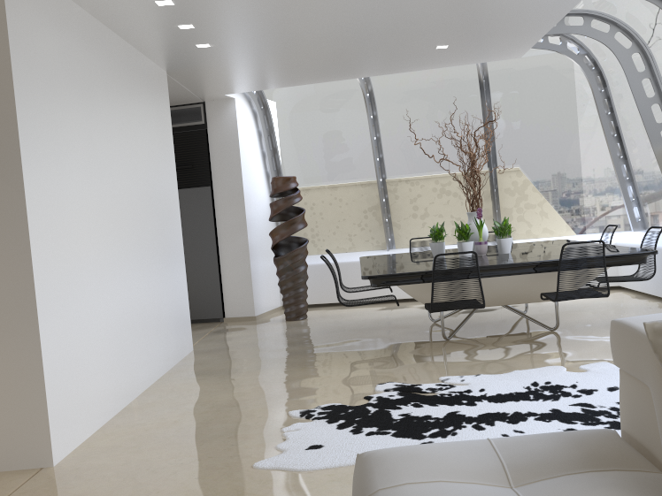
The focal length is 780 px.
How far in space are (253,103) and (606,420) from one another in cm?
748

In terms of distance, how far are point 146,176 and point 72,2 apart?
1881mm

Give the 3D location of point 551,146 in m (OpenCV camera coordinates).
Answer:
(2.95, -1.36, 10.32)

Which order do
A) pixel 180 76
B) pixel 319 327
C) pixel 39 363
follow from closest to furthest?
pixel 39 363 < pixel 180 76 < pixel 319 327

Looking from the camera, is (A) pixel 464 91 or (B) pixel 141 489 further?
(A) pixel 464 91

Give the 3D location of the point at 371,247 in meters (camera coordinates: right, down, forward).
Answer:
(0.59, -0.01, 11.36)

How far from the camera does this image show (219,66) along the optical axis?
8151 mm

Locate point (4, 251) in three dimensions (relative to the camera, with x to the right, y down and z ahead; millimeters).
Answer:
(-1805, 20, 4478)

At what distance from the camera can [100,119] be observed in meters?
5.91

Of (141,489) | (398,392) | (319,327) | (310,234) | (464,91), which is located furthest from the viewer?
(310,234)

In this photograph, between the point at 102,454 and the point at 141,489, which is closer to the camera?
the point at 141,489

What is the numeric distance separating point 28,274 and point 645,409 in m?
3.40

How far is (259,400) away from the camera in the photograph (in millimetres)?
5654

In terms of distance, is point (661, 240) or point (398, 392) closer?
point (398, 392)

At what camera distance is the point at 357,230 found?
1132 centimetres

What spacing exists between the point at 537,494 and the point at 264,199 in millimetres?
9098

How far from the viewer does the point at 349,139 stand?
1095cm

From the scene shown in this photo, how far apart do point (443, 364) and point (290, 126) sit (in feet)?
18.6

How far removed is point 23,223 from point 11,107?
640mm

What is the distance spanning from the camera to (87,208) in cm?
545

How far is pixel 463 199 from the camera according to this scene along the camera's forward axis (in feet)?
35.4

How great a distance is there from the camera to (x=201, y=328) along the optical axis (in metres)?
10.0

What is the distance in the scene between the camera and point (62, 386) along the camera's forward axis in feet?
15.6
